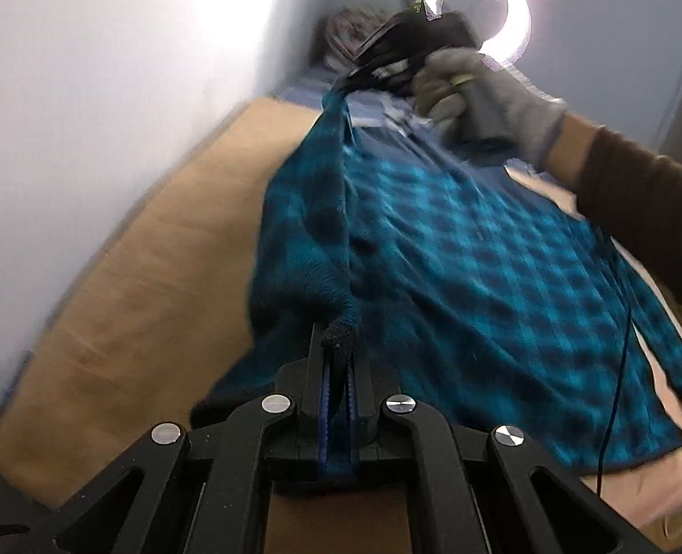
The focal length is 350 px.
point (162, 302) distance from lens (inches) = 11.5
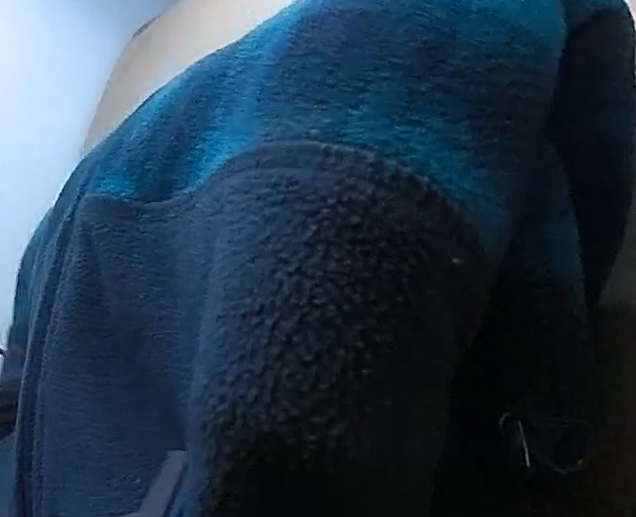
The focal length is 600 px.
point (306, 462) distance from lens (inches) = 2.7
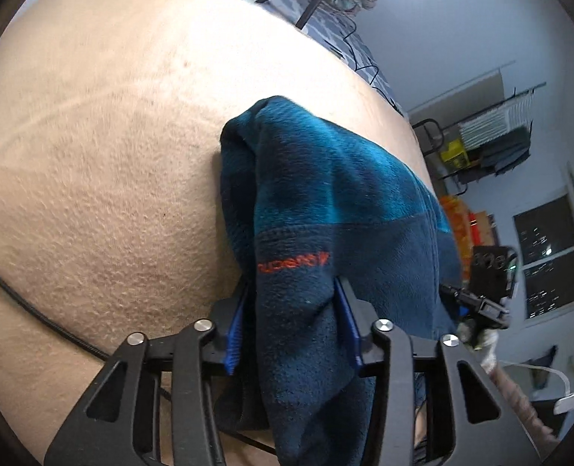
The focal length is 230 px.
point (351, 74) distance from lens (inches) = 17.3
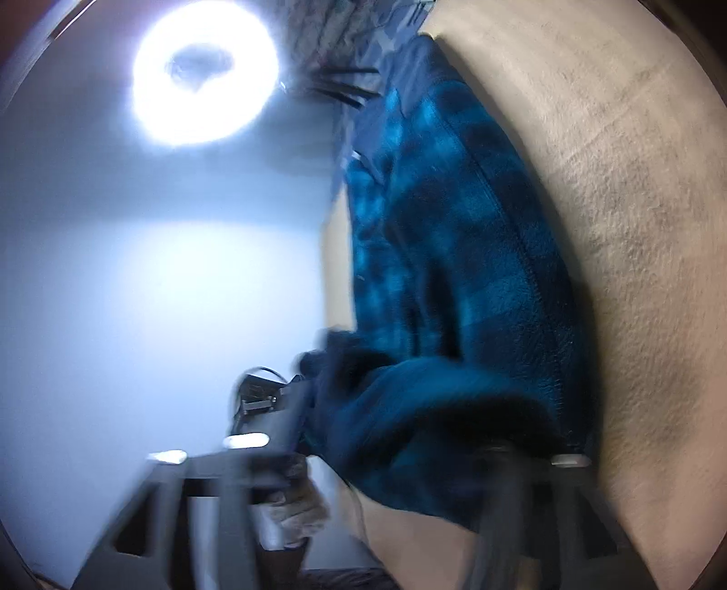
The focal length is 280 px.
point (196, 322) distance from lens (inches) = 24.3
